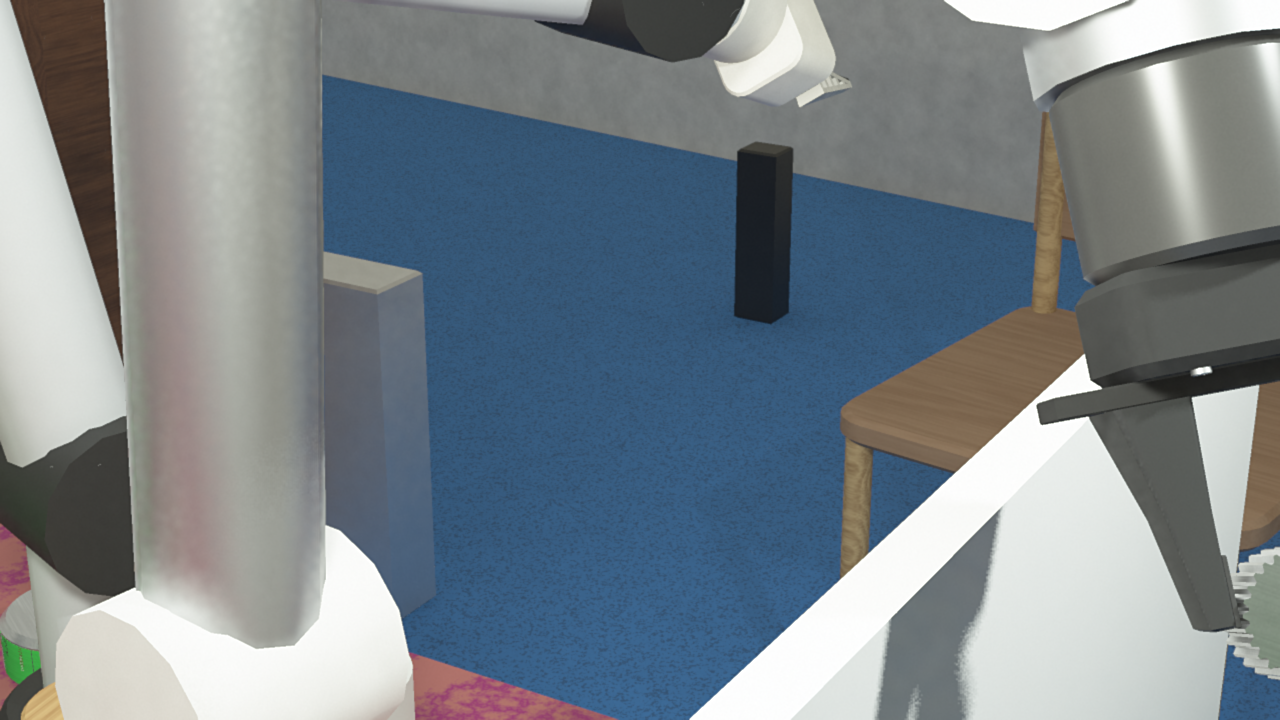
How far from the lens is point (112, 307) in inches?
90.35

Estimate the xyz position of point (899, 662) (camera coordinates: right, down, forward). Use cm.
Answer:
(6.8, 8.0, 52.0)

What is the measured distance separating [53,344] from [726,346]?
2.521 meters

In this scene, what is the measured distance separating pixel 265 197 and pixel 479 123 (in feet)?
13.711

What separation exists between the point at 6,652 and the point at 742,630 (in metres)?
1.466

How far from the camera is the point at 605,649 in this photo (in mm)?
2435

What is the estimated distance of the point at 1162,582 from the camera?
760mm

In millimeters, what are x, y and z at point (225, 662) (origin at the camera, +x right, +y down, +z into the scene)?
(-158, 115, 751)

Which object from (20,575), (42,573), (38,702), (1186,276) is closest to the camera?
(1186,276)

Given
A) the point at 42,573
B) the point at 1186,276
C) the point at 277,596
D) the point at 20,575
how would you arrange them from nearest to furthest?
1. the point at 1186,276
2. the point at 277,596
3. the point at 42,573
4. the point at 20,575

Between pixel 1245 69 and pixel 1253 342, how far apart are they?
6.6 centimetres

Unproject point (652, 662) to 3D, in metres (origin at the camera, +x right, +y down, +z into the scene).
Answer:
(0.015, 0.368, 2.406)

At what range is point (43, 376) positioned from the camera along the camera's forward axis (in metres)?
0.927

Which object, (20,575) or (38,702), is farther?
(20,575)

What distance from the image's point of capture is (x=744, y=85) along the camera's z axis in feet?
3.726

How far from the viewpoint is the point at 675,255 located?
3874mm

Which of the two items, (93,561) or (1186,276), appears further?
(93,561)

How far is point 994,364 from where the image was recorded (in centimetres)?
207.3

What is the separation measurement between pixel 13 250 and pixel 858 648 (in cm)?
54.2

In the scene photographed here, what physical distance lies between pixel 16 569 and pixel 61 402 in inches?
13.81

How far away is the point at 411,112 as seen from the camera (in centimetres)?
493.1

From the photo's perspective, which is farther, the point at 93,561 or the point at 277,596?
the point at 93,561

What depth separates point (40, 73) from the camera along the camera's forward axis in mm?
2146
